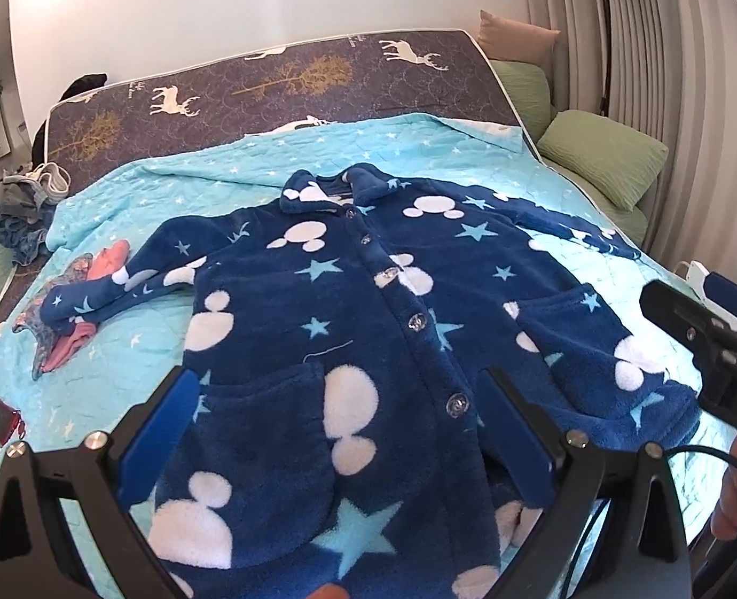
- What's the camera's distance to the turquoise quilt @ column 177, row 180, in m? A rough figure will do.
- 0.80 meters.
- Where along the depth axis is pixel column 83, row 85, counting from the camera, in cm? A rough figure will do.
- 75 centimeters.
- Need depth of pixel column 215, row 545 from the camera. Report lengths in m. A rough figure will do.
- 0.13 meters.
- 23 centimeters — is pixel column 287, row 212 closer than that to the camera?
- No.
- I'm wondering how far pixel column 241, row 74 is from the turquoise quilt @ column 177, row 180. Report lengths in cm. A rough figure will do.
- 54 centimeters.
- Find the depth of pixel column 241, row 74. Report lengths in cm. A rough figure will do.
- 96 centimeters.
